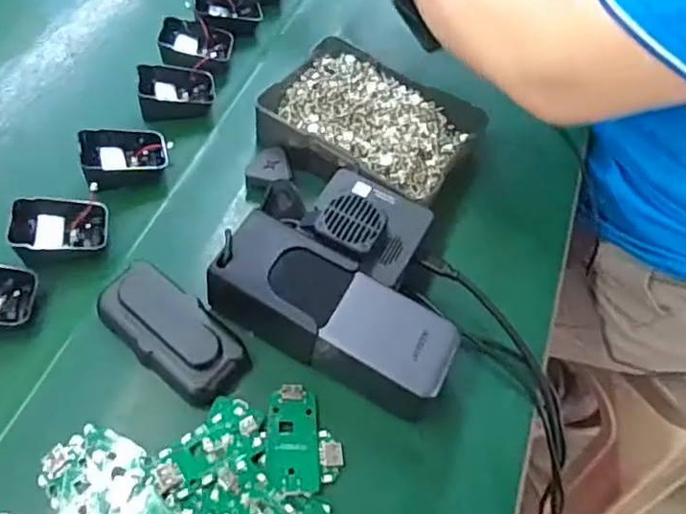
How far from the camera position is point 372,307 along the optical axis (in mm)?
400

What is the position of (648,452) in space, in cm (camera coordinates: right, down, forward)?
(34.3, 21.6, 80.3)

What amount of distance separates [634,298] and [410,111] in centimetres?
27.1

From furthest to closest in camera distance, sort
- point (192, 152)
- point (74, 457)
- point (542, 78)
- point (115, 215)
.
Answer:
point (192, 152)
point (115, 215)
point (542, 78)
point (74, 457)

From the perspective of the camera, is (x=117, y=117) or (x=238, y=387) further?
(x=117, y=117)

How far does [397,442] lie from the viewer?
0.411 meters

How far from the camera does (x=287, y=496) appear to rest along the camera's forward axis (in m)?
0.378

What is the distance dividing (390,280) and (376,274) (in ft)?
0.033

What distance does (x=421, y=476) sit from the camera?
0.403m

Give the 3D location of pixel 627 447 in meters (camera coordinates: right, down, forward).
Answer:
(0.323, 0.213, 0.809)

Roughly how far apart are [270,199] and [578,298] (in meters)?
0.320

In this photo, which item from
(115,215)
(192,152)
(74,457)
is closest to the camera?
(74,457)

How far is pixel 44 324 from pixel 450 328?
0.278 meters

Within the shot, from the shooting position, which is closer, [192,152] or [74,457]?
[74,457]

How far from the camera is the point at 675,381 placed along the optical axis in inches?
27.87

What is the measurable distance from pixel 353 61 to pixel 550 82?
17.9 centimetres

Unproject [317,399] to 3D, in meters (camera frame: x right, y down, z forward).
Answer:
(-0.018, 0.088, 0.415)

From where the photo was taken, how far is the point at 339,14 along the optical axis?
646 millimetres

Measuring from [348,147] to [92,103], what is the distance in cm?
26.7

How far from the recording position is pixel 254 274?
397 millimetres

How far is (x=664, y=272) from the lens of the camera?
584 mm

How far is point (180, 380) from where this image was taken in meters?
0.402

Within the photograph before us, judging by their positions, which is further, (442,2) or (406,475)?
(442,2)
